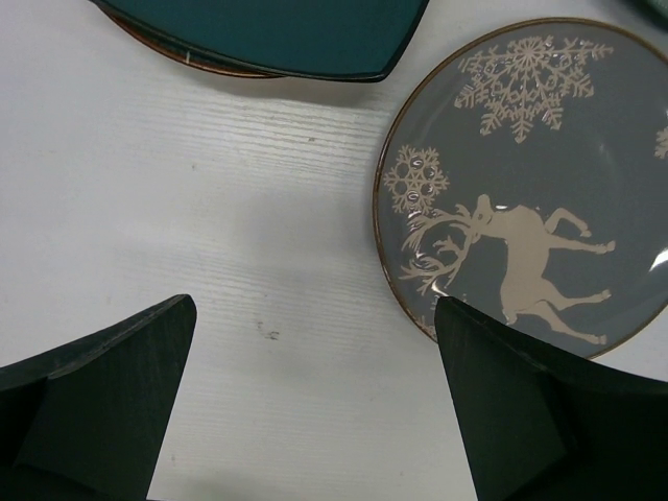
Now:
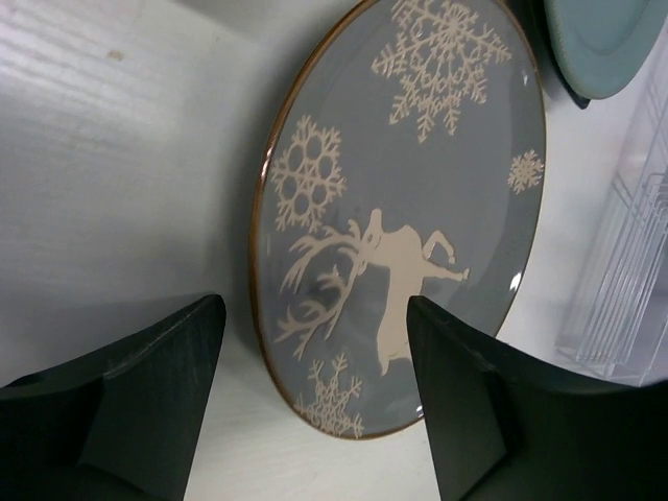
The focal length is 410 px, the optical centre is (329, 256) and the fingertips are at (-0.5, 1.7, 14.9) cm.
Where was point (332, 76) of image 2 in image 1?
[422, 119]
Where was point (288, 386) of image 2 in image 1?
[412, 309]
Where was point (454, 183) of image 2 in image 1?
[572, 166]
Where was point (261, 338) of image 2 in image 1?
[388, 274]
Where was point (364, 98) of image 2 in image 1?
[454, 124]
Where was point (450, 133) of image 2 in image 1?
[554, 128]
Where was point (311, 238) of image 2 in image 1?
[424, 217]
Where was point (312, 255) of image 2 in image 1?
[427, 228]
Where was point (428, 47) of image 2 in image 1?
[507, 75]
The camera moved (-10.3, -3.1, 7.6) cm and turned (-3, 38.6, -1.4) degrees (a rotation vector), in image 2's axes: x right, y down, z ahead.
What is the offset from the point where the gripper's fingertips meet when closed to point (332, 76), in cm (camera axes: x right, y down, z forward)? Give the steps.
Match in image 1: (422, 119)
Lens distortion: small
With the camera's turn undone = (422, 119) rotated by (3, -38.6, 1.4) degrees = (134, 81)
Parallax in x = 134 - 332 = -198 px
Pixels from centre = 134 - 329 = -195 px
Depth = (focal length * move right - pixels from centre * move ahead) / parallax = (410 * (-10.3) - (-195) * 7.6) / (-198) = (-4223 - (-1482)) / (-198) = -2741 / (-198) = 13.8 cm
Right of the camera = (x - centre x) * depth / focal length = (332 - 329) * 13.8 / 410 = 0.1 cm
Down from the camera = (y - centre y) * depth / focal length = (76 - 256) * 13.8 / 410 = -6.1 cm
From the fingertips = (right, down, depth) - fingertips = (0.1, -6.1, 13.8) - (-0.5, 1.7, 14.9) = (0.6, -7.8, -1.1) cm
Between the fingers? no
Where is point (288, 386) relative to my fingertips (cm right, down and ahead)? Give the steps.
Match in image 1: (412, 309)
Lens distortion: small
With the camera's turn undone = (412, 309) rotated by (3, -38.6, 1.4) degrees = (118, 289)
Parallax in x = 118 - 288 = -170 px
Pixels from centre = 118 - 329 = -211 px
Depth = (focal length * move right - pixels from centre * move ahead) / parallax = (410 * (-10.3) - (-211) * 7.6) / (-170) = (-4223 - (-1603.6)) / (-170) = -2619.4 / (-170) = 15.4 cm
Right of the camera = (x - centre x) * depth / focal length = (288 - 329) * 15.4 / 410 = -1.5 cm
Down from the camera = (y - centre y) * depth / focal length = (386 - 256) * 15.4 / 410 = 4.9 cm
From the fingertips = (right, down, depth) - fingertips = (-1.5, 4.9, 15.4) - (-0.5, 1.7, 14.9) = (-1.0, 3.2, 0.5) cm
Between the fingers? no
